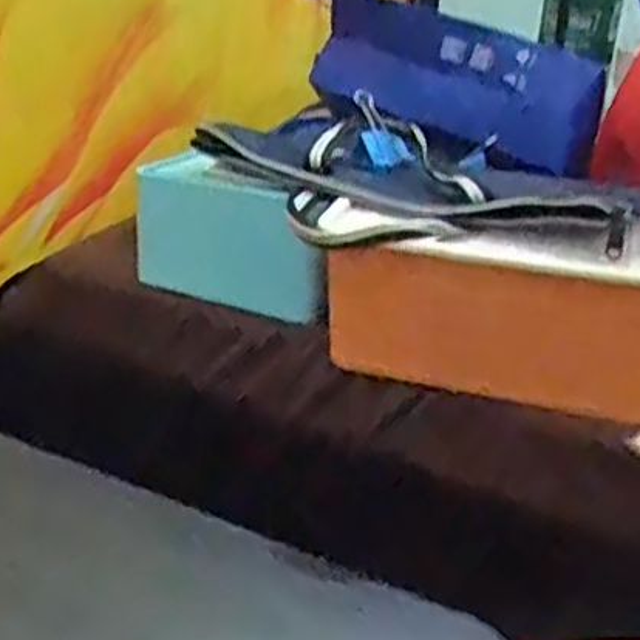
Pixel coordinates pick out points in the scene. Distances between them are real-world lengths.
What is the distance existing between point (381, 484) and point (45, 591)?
0.779 ft

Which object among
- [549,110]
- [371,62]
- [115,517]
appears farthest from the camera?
[371,62]

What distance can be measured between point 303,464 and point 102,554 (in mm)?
154

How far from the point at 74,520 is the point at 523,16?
4.448ft

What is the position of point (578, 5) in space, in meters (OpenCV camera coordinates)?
(0.325, -0.394, 1.215)

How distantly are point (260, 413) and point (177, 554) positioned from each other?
0.120 meters

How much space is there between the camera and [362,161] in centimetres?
77.5

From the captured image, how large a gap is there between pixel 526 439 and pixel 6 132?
598 mm

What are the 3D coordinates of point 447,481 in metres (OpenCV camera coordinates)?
(0.087, 0.110, 0.642)

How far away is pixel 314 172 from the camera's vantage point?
717mm

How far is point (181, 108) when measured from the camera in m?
1.091

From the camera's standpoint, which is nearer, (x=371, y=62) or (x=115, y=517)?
(x=115, y=517)

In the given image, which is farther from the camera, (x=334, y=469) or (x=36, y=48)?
(x=36, y=48)

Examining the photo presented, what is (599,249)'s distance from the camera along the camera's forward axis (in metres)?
0.614

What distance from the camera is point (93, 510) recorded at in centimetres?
68.9

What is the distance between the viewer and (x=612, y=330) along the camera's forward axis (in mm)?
617

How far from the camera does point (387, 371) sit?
2.281ft

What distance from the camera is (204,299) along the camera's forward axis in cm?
77.6

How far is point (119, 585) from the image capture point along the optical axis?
63.0cm

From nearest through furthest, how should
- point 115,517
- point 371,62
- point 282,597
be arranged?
point 282,597, point 115,517, point 371,62

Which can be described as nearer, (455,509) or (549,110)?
(455,509)

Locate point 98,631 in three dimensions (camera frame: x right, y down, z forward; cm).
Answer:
(-14.2, 19.9, 60.2)

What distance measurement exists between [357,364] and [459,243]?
0.401ft
